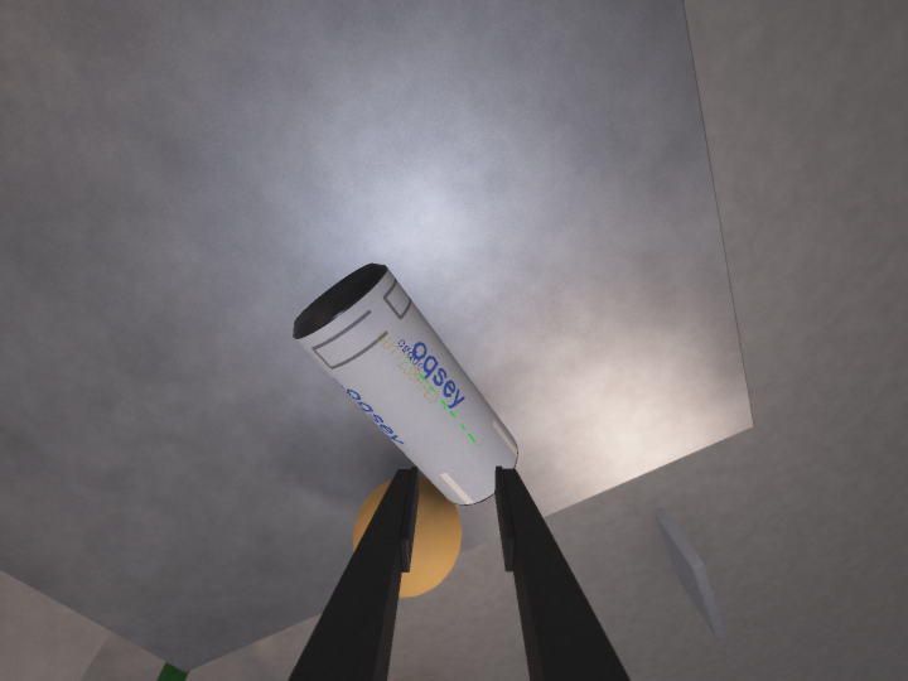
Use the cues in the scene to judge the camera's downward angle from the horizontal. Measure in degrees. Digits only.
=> 64
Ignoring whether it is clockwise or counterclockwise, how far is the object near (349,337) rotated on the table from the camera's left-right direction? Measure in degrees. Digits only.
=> 57
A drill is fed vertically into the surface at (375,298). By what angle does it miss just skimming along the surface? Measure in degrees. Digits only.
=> 44
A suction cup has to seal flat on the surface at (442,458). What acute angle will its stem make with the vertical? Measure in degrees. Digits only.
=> 7
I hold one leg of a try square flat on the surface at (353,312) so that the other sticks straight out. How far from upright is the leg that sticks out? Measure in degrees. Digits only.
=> 22
